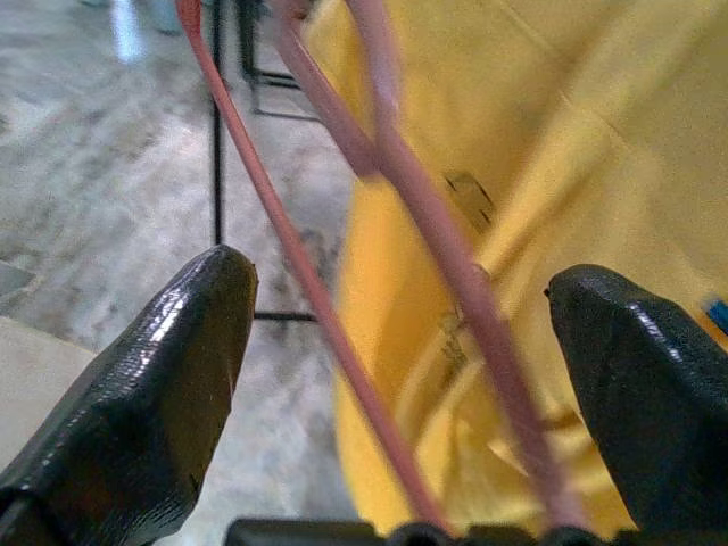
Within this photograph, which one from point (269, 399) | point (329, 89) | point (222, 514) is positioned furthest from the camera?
point (269, 399)

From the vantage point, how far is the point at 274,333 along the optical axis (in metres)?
0.87

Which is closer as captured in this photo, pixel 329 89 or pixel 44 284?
pixel 329 89

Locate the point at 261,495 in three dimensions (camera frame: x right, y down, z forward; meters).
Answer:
(-0.155, 0.344, 0.705)

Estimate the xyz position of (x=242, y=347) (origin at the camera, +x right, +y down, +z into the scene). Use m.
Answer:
(-0.024, 0.016, 0.094)

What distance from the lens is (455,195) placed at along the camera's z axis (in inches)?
10.02

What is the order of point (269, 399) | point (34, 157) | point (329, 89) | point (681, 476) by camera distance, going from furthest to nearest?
point (34, 157) > point (269, 399) > point (329, 89) > point (681, 476)

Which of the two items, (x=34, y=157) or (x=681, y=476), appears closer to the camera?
(x=681, y=476)

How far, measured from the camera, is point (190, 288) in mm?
77

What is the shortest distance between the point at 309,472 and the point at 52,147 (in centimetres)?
89.4

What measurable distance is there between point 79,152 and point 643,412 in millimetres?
1203

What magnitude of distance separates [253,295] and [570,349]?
0.07 m

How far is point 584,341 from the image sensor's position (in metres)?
0.09

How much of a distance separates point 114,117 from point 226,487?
90.1 centimetres

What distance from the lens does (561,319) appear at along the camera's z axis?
9.8 centimetres

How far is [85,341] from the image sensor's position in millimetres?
803

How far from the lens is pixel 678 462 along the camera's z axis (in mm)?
65

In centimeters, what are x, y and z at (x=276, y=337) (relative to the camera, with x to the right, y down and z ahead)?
(-15.9, 12.5, 86.2)

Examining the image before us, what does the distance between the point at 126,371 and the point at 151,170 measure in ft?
3.61

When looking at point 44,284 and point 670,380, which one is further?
point 44,284

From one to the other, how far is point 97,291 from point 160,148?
39.8 cm

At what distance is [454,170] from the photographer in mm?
250

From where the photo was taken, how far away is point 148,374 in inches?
2.41
